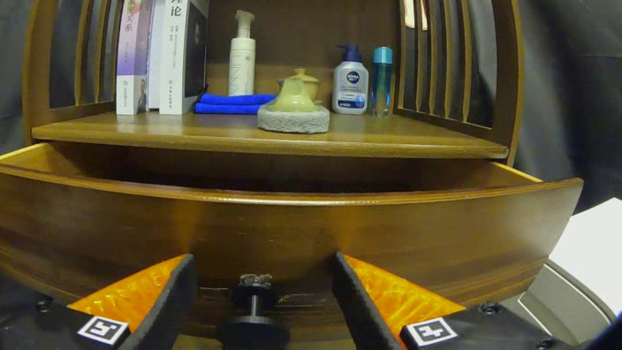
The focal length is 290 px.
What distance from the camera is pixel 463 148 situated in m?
0.270

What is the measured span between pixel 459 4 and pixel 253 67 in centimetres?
35.6

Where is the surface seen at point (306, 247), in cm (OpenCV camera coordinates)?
(-0.2, 4.4, 14.7)

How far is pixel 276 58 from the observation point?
53.1 cm

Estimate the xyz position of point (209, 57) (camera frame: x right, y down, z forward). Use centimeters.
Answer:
(-19.7, -26.8, 50.6)

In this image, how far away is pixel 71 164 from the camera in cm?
25.3

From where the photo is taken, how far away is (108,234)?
0.130 m

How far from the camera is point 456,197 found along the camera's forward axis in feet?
0.501

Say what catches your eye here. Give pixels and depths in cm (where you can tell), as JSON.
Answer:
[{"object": "slim teal bottle", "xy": [381, 79], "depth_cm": 48.4}, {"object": "white pump bottle", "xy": [243, 56], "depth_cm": 42.7}, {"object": "wide curved wooden drawer", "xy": [266, 232], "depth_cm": 14.1}, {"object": "small dark round drawer knob", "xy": [254, 311]}, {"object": "countertop stand upright books", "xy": [165, 41], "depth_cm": 31.9}, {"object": "folded blue cloth", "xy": [231, 101], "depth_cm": 39.4}]

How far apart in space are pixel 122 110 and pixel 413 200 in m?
0.381

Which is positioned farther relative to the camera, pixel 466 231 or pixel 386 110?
pixel 386 110

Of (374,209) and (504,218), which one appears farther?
(504,218)

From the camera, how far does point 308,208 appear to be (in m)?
0.139

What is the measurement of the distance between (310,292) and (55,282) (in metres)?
0.187

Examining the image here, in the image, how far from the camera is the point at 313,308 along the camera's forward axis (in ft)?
0.536

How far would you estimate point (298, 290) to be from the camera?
15.6cm

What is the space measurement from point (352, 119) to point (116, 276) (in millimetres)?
378

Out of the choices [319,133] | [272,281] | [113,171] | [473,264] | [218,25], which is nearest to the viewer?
[272,281]
